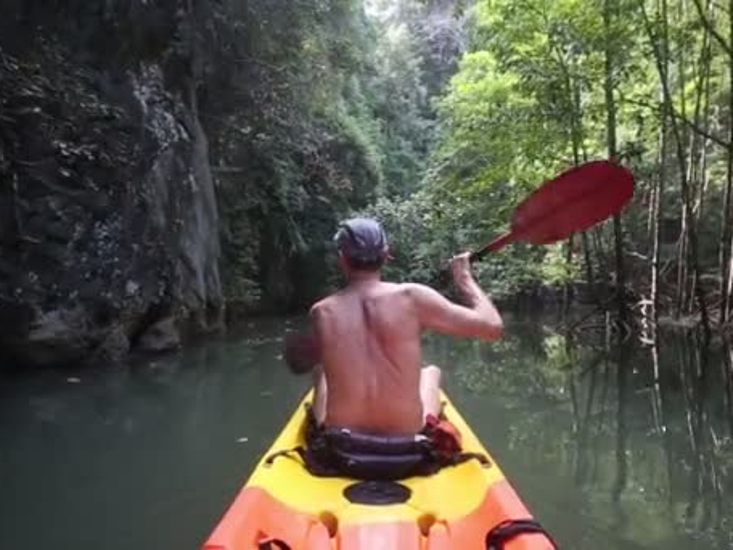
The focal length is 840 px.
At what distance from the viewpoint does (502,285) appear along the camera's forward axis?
18.5m

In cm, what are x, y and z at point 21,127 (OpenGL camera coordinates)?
(-368, 157, -899)

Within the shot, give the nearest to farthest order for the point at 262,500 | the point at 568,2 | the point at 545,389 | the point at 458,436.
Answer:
the point at 262,500, the point at 458,436, the point at 545,389, the point at 568,2

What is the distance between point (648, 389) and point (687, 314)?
19.7ft

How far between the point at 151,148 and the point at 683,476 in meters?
8.26

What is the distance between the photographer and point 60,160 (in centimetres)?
949

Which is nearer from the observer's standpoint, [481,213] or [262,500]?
[262,500]

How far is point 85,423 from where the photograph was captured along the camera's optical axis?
635 centimetres

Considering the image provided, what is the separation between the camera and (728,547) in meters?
3.32

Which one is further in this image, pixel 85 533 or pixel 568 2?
pixel 568 2

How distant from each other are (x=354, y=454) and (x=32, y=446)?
362cm

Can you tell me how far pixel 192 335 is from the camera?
1244 cm

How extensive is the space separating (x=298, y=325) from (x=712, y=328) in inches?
303

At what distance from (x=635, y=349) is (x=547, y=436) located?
18.4ft

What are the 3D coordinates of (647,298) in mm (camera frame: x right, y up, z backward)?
(4247, -353, -12655)

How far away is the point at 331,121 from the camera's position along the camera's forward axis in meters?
18.8

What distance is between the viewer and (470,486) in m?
2.66

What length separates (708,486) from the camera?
4.26 meters

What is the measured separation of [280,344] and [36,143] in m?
4.44

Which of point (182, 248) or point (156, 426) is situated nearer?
point (156, 426)

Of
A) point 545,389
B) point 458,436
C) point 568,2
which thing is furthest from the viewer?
point 568,2

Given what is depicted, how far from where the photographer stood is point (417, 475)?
2.77 meters

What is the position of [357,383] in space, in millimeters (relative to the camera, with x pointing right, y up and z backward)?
(-29, -358, -2766)
